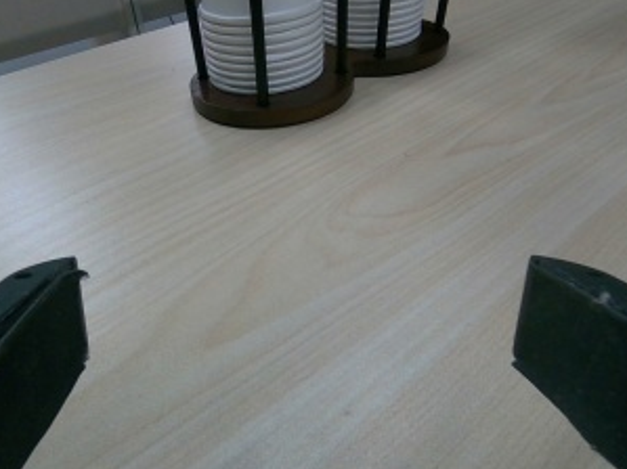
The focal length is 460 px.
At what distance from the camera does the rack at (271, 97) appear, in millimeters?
Maybe 265 millimeters.

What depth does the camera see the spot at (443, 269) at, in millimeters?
Somewhere near 175 millimeters.

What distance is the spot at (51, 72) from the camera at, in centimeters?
I'd say 34.3 centimeters.

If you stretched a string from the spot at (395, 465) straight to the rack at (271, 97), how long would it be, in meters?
Best guess: 0.207 meters.

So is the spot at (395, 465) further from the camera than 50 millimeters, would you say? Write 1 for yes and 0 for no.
1

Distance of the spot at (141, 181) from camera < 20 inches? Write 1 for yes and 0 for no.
1

